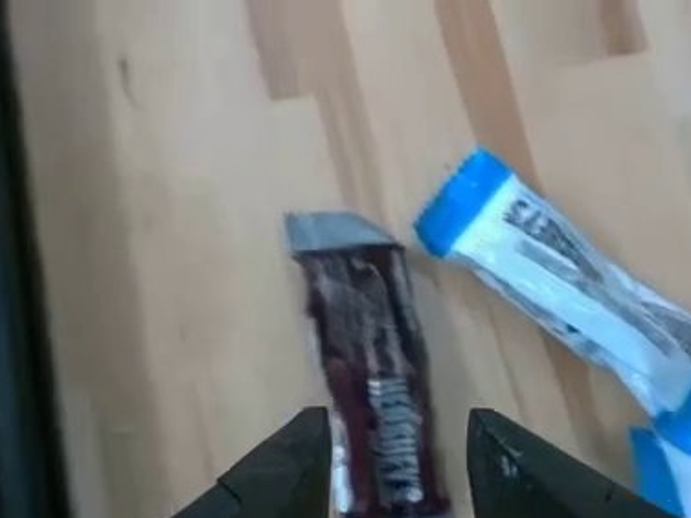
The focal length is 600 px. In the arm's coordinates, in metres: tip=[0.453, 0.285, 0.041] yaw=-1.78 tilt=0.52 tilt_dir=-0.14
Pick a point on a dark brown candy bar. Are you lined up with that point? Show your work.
Dark brown candy bar: at (390, 495)
Spot straight below the gripper: (399, 439)
Error right in the image ≈ -0.002 m
Error up in the image ≈ -0.013 m
Image right, in the arm's axes = (cos(yaw), sin(yaw)) = (cos(-1.78), sin(-1.78)) = (-0.208, -0.978)
Image up, in the arm's axes = (-sin(yaw), cos(yaw)) = (0.978, -0.208)
Move = error right × image right + error up × image up = -0.002 × (-0.208, -0.978) + (-0.013) × (0.978, -0.208) = (-0.012, 0.005) m
Target = tip + move = (0.453, 0.285) + (-0.012, 0.005) = (0.441, 0.290) m
Distance to move = √((-0.012)² + 0.005²) = 0.013 m
Lined up (within 0.02 m)? 0.013 < 0.02, so yes
